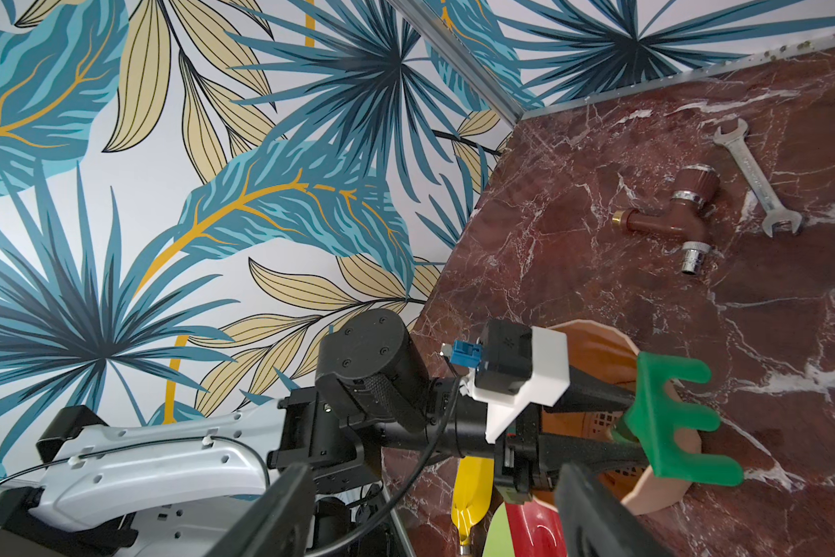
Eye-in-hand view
Prompt: Assuming x increases rightward, does the brown tap fitting have a larger x-coordinate than the image's centre pixel?
Response: yes

Prompt: In the camera image, which one lacks the other on its right side: the brown tap fitting or the red shovel?
Response: the brown tap fitting

Prompt: Camera's-eye view: which sideways move, left or right, would carry the gripper clear of the red shovel?
Response: left

